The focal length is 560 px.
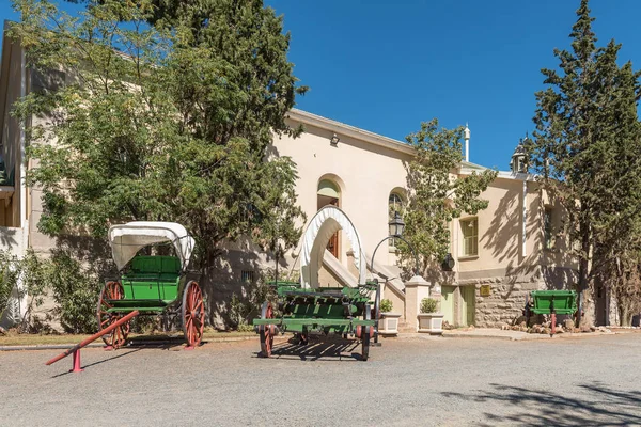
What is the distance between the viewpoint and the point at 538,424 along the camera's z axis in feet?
17.0

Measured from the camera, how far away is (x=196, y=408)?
5668 millimetres

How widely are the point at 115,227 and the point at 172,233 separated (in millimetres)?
1071

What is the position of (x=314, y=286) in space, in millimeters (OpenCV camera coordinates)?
(-116, 1450, 11125)

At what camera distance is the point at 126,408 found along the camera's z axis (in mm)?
5652

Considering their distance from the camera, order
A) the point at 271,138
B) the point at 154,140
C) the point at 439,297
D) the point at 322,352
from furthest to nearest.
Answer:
the point at 439,297 > the point at 271,138 > the point at 154,140 > the point at 322,352

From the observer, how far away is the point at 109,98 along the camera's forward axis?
12.2 meters

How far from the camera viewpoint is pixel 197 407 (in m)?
5.72

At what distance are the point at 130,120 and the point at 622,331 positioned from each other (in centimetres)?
1696

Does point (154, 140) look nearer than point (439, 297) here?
Yes

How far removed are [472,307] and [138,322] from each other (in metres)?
12.9

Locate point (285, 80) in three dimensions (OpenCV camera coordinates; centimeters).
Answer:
(-92, -352, 1487)

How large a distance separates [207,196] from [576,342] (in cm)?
1003

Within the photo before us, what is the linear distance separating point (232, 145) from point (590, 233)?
40.7 ft

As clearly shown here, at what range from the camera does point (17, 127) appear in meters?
16.5

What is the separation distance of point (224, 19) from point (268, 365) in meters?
8.99

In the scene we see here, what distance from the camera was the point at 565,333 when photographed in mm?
16703

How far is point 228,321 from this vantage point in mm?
16203

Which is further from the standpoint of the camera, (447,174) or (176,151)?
(447,174)

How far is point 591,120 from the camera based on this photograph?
58.0ft

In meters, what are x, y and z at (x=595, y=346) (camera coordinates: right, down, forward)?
(6.47, 3.13, 13.22)

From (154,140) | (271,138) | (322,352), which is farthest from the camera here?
(271,138)

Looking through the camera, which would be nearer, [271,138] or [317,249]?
[317,249]
